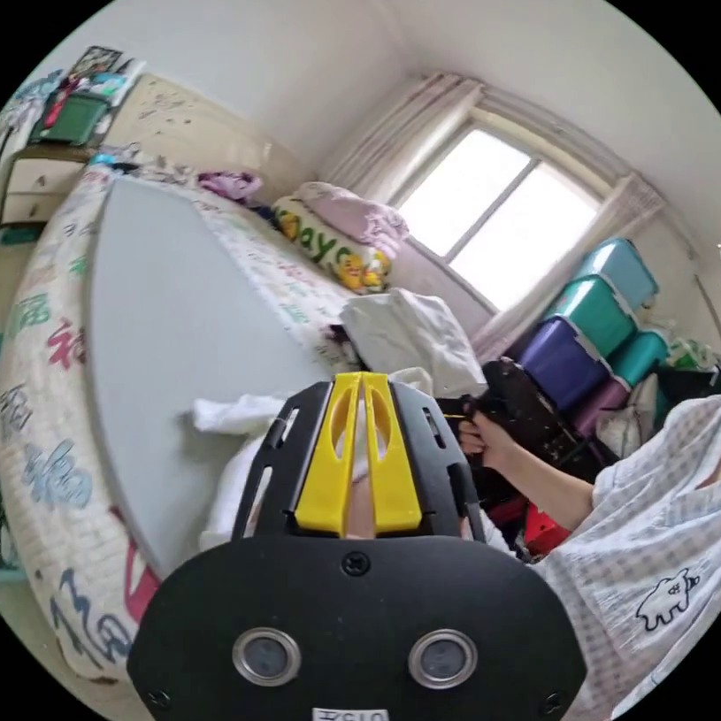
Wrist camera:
How much further from the camera does the spot at 494,163 appear to be than the spot at 172,555 (metres)? Roughly is fine.
1.6 metres
Depth to the spot at 539,185, please. [metres] Roughly is fine.
1.6 metres
Does the spot at 392,320 appear closer to the camera than the spot at 473,332 in this picture? Reply YES or NO.
YES
